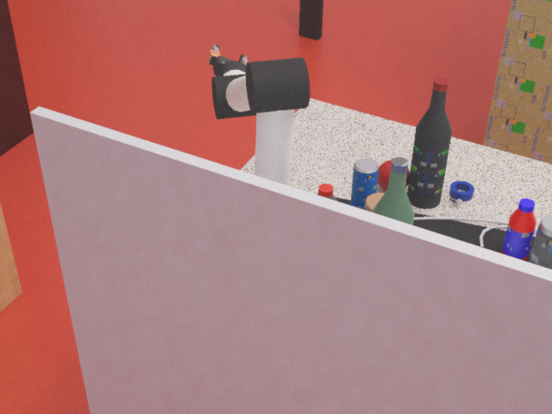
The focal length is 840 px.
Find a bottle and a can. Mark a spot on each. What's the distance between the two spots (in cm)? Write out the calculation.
Bottle: pixel (520, 230), depth: about 165.8 cm
Can: pixel (363, 181), depth: about 174.8 cm
Difference in the image plane: about 31.8 cm
Depth difference = 174.8 - 165.8 = 9.0 cm
Straight-line distance = sqrt(difference in the image plane^2 + depth difference^2) = sqrt(31.8^2 + 9.0^2) = 33.0 cm
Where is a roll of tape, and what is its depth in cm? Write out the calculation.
Pixel: (461, 186)
Opposite edges: (449, 191), (473, 191)
Size in pixels = 473 - 449 = 24 px
Actual size: about 5.4 cm
Depth = focal length * actual size / size in pixels = 840 * 5.4 / 24 = 189.0 cm
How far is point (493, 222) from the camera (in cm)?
181.2
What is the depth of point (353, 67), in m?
3.786
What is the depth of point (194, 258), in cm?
126.0
